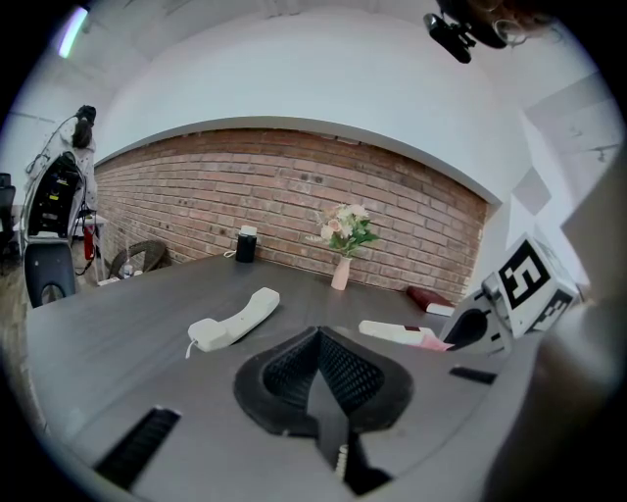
Q: Camera distance of the spot at (416, 318) in metres? Number only.
A: 0.437
Q: Which one is more in the foreground, the spot at (390, 376) or the spot at (438, 276)?
A: spot at (390, 376)
Q: Distance, the spot at (438, 276) to the spot at (377, 243) in metres? Number only.
A: 0.426
Q: closer one? the spot at (242, 192) / the spot at (433, 314)
A: spot at (433, 314)
Q: How long would a straight line from the spot at (390, 376) to the spot at (242, 192) be in metres? Number only.
A: 0.858
Q: Straight-line distance, the spot at (416, 318) to the spot at (298, 135) in metres? Number only.
A: 0.968
Q: Estimate the camera's range to the spot at (298, 135). (Unit: metres) Number only.
A: 0.646
